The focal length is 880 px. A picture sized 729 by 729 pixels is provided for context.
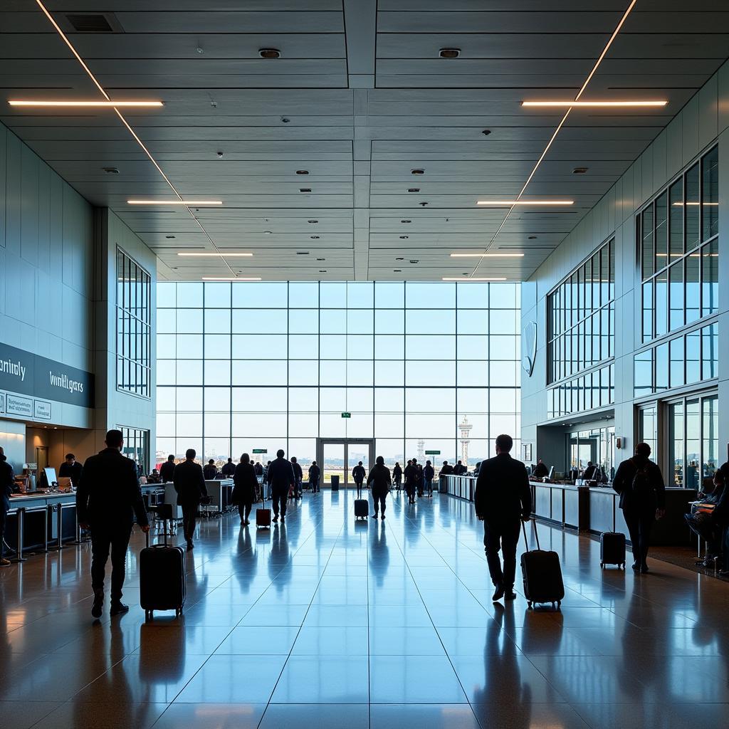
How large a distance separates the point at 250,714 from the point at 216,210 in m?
19.7

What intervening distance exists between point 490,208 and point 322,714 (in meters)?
19.5

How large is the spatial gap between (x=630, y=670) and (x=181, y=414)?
115 feet

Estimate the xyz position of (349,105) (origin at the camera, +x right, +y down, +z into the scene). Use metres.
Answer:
(-0.28, -4.70, 15.91)

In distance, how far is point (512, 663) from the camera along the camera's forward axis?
614 cm

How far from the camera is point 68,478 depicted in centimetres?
1641

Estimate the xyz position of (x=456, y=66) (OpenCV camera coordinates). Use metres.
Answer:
(1.48, -4.79, 14.07)

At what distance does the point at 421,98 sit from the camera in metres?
15.5

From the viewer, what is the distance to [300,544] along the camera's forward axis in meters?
14.7

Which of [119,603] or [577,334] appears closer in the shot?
[119,603]

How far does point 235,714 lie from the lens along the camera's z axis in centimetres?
494

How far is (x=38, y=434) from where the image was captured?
21.3 metres

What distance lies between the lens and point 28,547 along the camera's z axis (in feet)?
46.0

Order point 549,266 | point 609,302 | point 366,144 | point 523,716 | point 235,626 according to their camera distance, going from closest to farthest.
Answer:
point 523,716 < point 235,626 < point 366,144 < point 609,302 < point 549,266

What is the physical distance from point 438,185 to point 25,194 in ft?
30.4

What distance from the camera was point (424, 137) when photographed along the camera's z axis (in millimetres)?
17562

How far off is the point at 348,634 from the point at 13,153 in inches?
550

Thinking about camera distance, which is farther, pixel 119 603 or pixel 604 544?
pixel 604 544

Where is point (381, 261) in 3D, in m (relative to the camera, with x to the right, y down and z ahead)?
(0.59, -3.60, 30.62)

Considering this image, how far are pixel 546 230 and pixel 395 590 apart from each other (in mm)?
18111

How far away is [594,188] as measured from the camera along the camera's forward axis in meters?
21.5

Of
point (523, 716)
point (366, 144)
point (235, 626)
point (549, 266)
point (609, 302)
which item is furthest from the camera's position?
point (549, 266)
